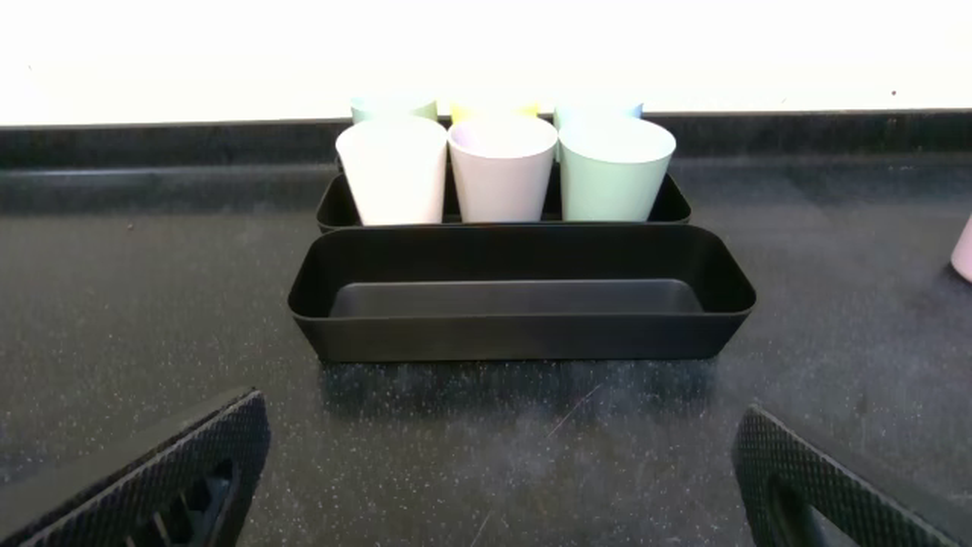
Prompt: How wide does the hand have to open to take the green cup @ (x=596, y=142)?
Response: roughly 6 cm

Prompt: Give the true size of the black tray @ (x=555, y=290) along its longest axis.
Response: Probably 26 cm.

Prompt: Give me the depth of the pink cup @ (x=963, y=249).
Response: I'd say 35 cm.

Prompt: What's the camera depth reading for the green cup @ (x=596, y=142)?
Response: The green cup @ (x=596, y=142) sits about 35 cm away.

